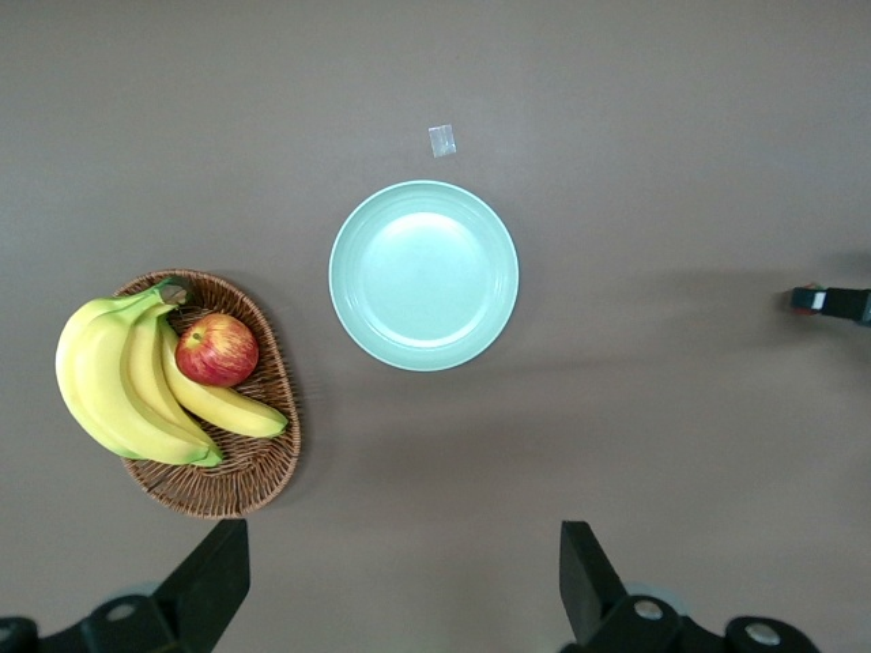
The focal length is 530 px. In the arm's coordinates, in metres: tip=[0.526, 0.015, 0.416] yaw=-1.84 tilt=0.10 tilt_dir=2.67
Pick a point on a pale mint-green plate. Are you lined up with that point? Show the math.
Pale mint-green plate: at (425, 275)
Going straight down, the gripper lands at: (437, 319)
Gap right in the image ≈ -0.013 m
Gap up in the image ≈ 0.048 m
Image right, in the arm's axes = (cos(yaw), sin(yaw)) = (cos(-1.84), sin(-1.84)) = (-0.266, -0.964)
Image up, in the arm's axes = (-sin(yaw), cos(yaw)) = (0.964, -0.266)
Move = gap right × image right + gap up × image up = -0.013 × (-0.266, -0.964) + 0.048 × (0.964, -0.266) = (0.050, 0.000) m
Goal = tip + move = (0.526, 0.015) + (0.050, 0.000) = (0.576, 0.015) m
Distance to move = √(0.050² + 0.000²) = 0.050 m
Lined up (within 0.02 m)? 0.050 ≥ 0.02, so no
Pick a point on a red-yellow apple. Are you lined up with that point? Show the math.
Red-yellow apple: at (215, 353)
Going straight down, the gripper lands at: (437, 319)
Gap right in the image ≈ -0.219 m
Gap up in the image ≈ -0.020 m
Image right, in the arm's axes = (cos(yaw), sin(yaw)) = (cos(-1.84), sin(-1.84)) = (-0.266, -0.964)
Image up, in the arm's axes = (-sin(yaw), cos(yaw)) = (0.964, -0.266)
Move = gap right × image right + gap up × image up = -0.219 × (-0.266, -0.964) + (-0.020) × (0.964, -0.266) = (0.039, 0.216) m
Goal = tip + move = (0.526, 0.015) + (0.039, 0.216) = (0.565, 0.231) m
Distance to move = √(0.039² + 0.216²) = 0.219 m
Lined up (within 0.02 m)? 0.219 ≥ 0.02, so no
